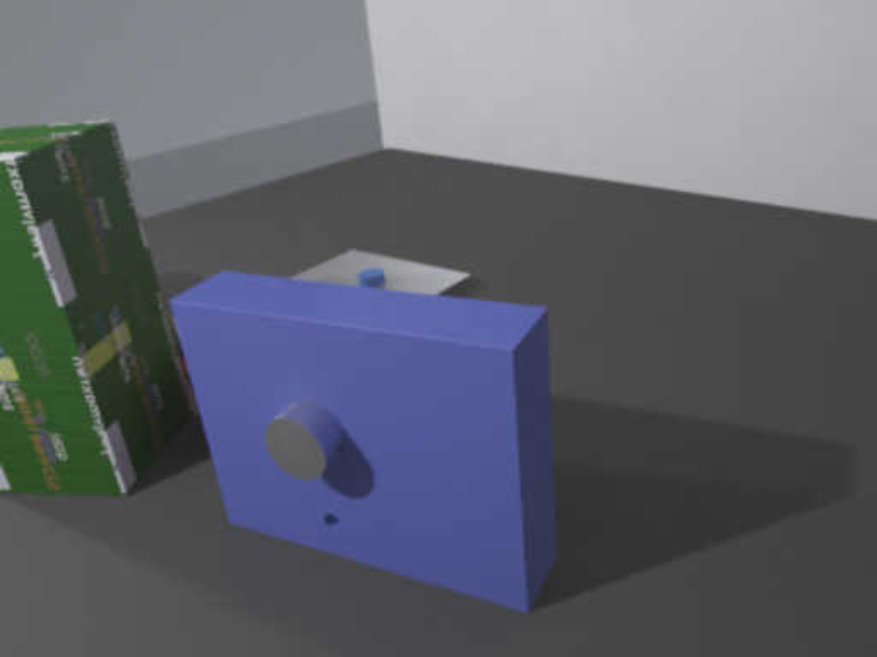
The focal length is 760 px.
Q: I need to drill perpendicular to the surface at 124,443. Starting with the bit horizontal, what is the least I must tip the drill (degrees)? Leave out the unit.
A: 0
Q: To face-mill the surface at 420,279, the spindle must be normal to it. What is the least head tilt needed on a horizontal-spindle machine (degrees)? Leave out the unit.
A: 90
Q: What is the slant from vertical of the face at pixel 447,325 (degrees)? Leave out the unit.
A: 90
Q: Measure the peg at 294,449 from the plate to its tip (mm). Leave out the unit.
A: 16
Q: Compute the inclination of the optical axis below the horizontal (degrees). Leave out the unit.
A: 26
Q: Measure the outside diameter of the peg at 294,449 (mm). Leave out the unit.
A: 31
